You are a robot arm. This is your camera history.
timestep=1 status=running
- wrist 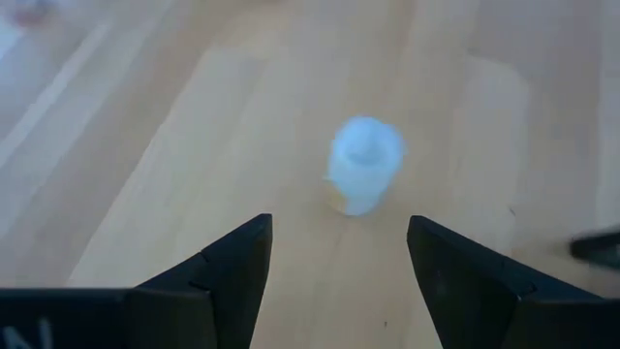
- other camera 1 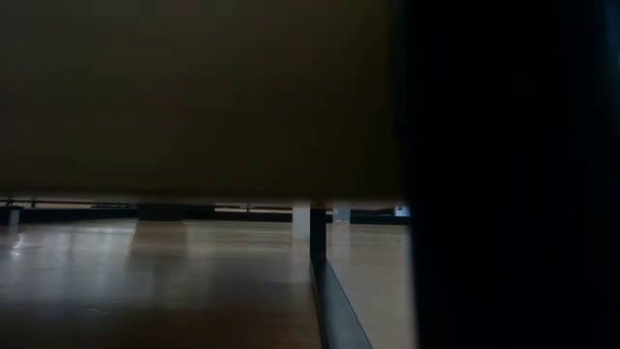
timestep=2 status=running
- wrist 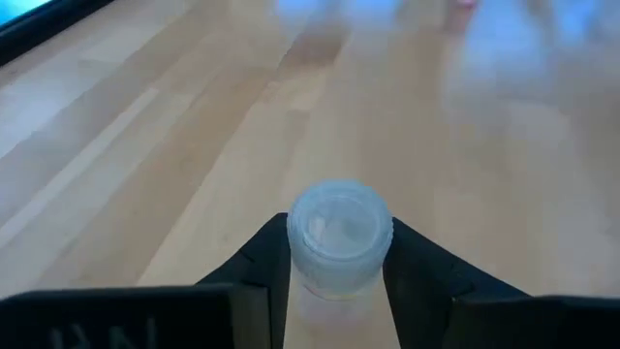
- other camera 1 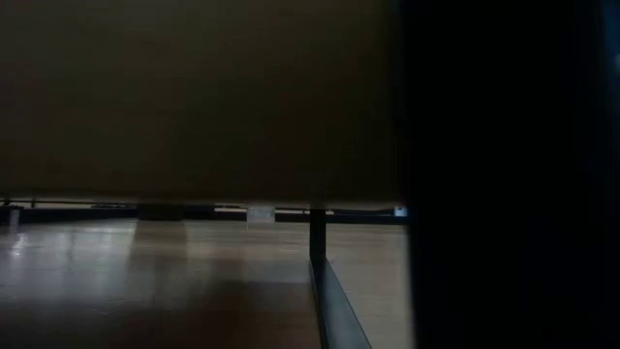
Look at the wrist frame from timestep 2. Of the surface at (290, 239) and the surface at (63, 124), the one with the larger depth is the surface at (63, 124).
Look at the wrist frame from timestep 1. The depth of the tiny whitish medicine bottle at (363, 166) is 0.139 m.
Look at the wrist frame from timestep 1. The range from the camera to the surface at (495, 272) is 0.065 m.
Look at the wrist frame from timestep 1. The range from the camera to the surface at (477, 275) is 0.067 m.
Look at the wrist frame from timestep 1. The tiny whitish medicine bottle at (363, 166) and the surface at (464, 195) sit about 0.092 m from each other.
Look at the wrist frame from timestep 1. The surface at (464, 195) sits 0.194 m from the camera.
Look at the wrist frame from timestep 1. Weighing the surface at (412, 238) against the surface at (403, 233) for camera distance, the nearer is the surface at (412, 238).
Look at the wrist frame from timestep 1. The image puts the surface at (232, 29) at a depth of 0.243 m.
